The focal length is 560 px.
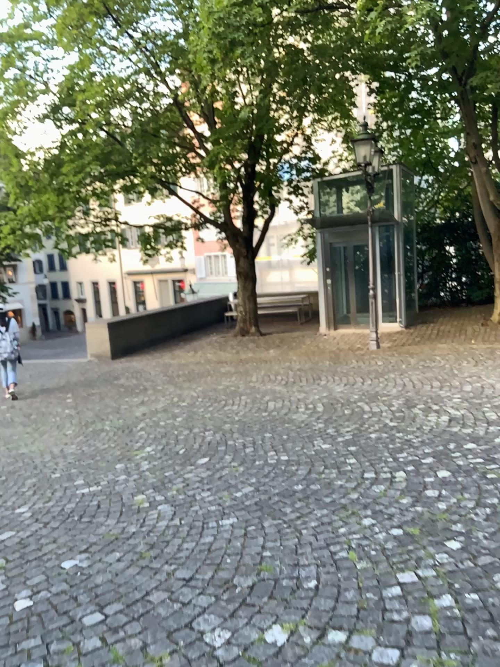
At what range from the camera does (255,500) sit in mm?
3432

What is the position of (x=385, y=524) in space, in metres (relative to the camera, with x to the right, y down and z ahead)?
(0.70, 1.01, 2.87)

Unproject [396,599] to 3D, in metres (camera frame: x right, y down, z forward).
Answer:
(0.58, 1.08, 2.21)

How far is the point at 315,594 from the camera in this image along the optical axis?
232cm

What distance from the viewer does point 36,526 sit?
3479 millimetres

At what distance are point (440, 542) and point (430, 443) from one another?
1513 mm

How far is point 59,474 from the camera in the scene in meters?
4.49

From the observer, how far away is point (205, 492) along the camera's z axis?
3.69m

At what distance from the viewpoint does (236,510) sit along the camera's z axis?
10.8ft

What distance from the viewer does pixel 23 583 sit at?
274 centimetres

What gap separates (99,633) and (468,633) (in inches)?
55.7

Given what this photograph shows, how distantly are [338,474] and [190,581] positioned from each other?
1420 mm

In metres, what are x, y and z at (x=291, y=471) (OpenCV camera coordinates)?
(0.30, 1.00, 3.85)

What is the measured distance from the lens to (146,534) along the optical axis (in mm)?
3158

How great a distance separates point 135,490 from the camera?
3.92 m
